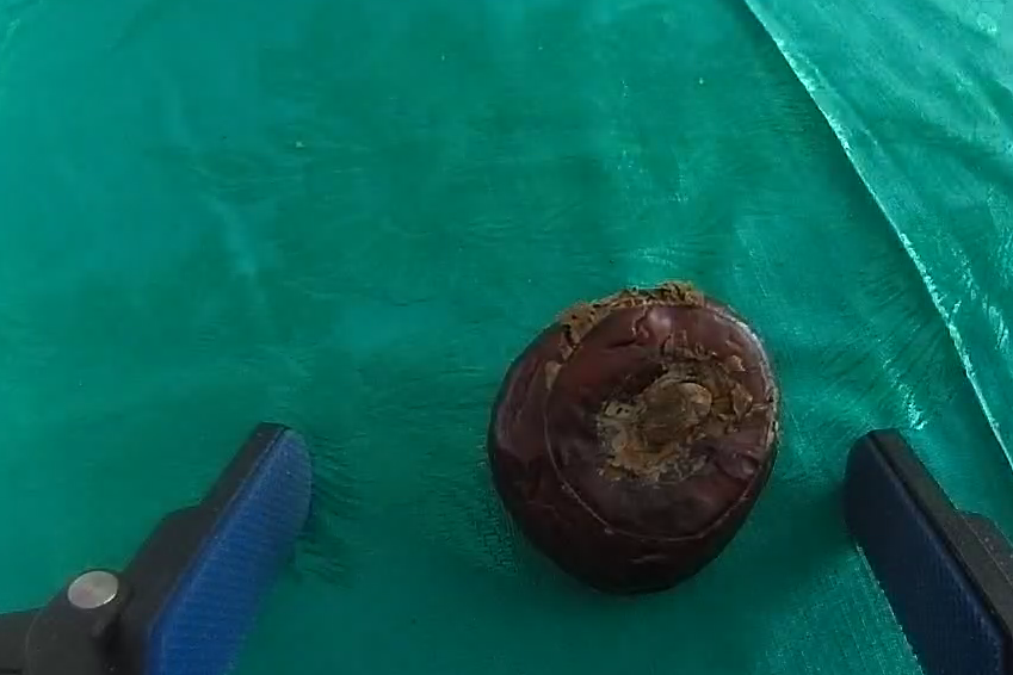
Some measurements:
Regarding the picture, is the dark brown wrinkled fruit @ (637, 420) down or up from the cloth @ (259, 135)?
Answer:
Down.
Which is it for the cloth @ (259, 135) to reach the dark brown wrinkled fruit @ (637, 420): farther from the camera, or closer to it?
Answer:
Closer.
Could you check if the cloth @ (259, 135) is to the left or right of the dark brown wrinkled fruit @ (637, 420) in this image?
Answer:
Left.
